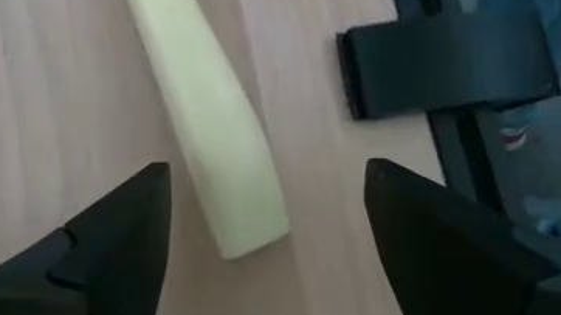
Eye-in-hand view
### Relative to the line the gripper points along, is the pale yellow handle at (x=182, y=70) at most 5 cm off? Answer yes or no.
yes

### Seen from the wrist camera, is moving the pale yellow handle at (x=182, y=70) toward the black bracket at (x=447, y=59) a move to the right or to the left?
right

